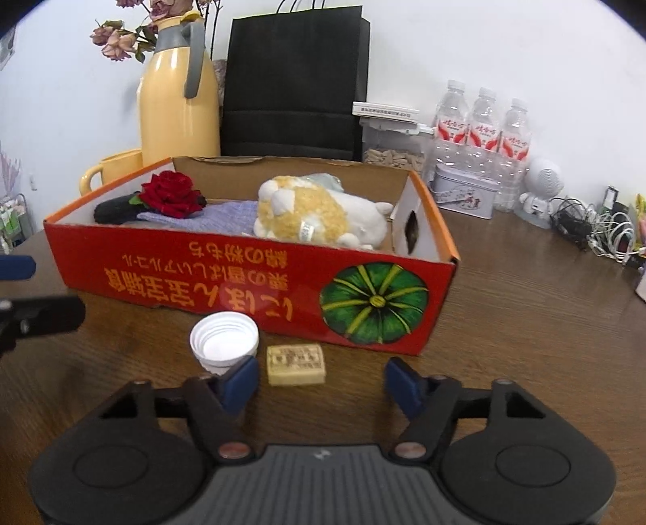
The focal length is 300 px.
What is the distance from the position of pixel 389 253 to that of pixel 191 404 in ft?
0.362

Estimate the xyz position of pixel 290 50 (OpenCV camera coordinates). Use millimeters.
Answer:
(-55, -408, 387)

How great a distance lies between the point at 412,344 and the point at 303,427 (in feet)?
0.273

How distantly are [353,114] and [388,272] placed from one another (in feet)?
1.261

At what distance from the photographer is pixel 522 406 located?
0.072m

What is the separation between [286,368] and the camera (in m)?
0.157

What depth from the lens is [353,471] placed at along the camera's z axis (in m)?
0.050

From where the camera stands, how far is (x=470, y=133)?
1.438 ft

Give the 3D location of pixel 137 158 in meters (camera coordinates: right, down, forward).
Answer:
(-0.325, -0.233, 0.413)

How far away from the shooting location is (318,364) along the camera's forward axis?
16.1 centimetres

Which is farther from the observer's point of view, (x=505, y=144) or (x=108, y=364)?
(x=505, y=144)

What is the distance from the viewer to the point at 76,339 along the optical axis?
0.167 metres

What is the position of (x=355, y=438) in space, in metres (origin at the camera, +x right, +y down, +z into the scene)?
(0.016, 0.074, 0.137)

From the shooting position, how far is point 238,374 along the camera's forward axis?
0.111m

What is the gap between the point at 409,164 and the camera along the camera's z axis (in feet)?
1.405

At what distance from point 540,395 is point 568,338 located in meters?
0.094

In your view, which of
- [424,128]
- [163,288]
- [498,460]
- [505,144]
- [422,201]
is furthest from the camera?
[505,144]

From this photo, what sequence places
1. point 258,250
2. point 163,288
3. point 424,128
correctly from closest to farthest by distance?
point 258,250
point 163,288
point 424,128

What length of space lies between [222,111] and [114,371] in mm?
509

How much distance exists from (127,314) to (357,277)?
174 millimetres

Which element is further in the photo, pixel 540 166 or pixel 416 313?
pixel 540 166

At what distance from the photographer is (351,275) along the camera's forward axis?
0.506ft

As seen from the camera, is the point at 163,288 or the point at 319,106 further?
the point at 319,106
